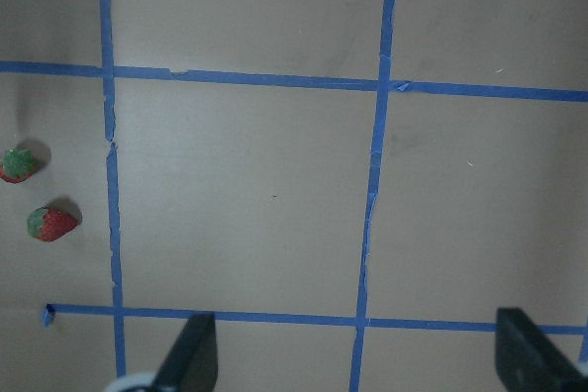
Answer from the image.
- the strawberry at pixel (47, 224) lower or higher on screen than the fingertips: higher
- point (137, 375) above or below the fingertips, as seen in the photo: below
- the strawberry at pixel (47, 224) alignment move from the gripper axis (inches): left 10, down 1
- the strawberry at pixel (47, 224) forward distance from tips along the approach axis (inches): 9
